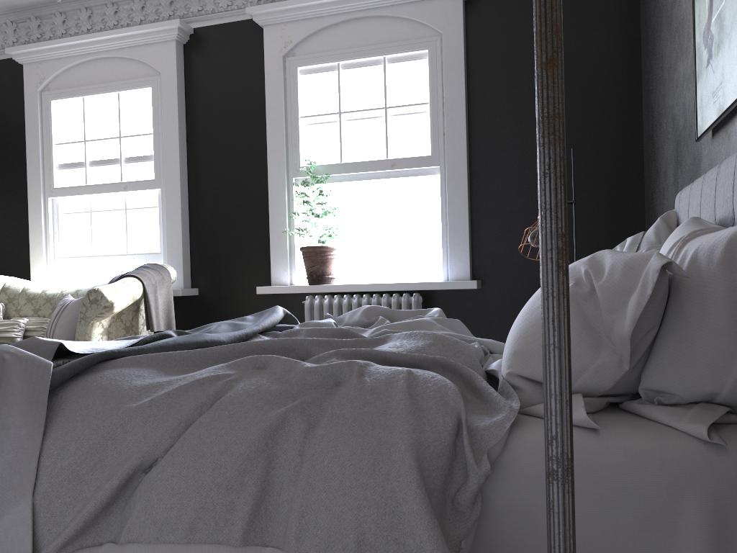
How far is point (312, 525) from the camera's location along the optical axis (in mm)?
1390

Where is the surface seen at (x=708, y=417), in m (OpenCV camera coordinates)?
(0.74, 0.28, 1.39)

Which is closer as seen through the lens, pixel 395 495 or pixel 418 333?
pixel 395 495

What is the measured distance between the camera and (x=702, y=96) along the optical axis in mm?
2779

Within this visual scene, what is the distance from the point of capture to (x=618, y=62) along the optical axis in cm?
515

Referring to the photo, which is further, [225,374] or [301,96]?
[301,96]

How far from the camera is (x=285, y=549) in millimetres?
1398

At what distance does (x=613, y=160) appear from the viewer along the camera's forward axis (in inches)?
204

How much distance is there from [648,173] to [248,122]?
358cm

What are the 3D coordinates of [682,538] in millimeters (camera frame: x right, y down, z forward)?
(650, 515, 1319)

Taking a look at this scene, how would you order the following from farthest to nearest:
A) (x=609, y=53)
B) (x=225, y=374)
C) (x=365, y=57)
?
(x=365, y=57) > (x=609, y=53) > (x=225, y=374)

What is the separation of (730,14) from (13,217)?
696 cm

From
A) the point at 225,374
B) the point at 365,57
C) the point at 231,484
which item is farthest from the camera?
the point at 365,57

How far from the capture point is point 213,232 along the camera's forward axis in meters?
6.24

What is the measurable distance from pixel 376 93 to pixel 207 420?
454cm

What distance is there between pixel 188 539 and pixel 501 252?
171 inches

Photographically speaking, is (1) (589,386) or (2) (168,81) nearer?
(1) (589,386)

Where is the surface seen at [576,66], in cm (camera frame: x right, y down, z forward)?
(170, -183, 524)

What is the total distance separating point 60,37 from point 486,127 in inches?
181

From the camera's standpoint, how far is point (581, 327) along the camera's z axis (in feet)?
5.25

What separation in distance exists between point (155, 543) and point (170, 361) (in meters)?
0.67

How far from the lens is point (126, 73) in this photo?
20.9 feet

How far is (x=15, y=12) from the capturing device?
6.75 metres
